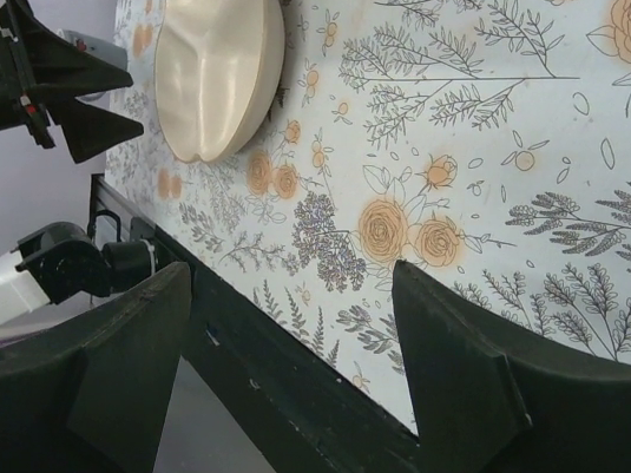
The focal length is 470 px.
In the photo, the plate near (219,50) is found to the left of the gripper.
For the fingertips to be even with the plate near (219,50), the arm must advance 277 millimeters.
